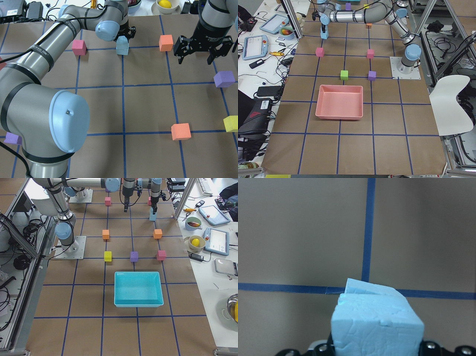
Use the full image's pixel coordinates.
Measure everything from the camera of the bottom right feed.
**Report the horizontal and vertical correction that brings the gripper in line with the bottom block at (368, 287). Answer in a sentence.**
For the TCP to aim directly at the bottom block at (368, 287), the required in-plane correction is 0.0 in left and 1.1 in up.

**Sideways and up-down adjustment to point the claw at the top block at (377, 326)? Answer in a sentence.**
For the TCP to aim directly at the top block at (377, 326), the required in-plane correction is 0.1 in right and 0.8 in up.

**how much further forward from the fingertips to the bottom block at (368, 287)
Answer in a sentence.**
To be level with the bottom block at (368, 287), the gripper must still advance 1.9 in.

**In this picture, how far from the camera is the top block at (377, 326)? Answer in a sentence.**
The range from the camera to the top block at (377, 326) is 4.8 in.

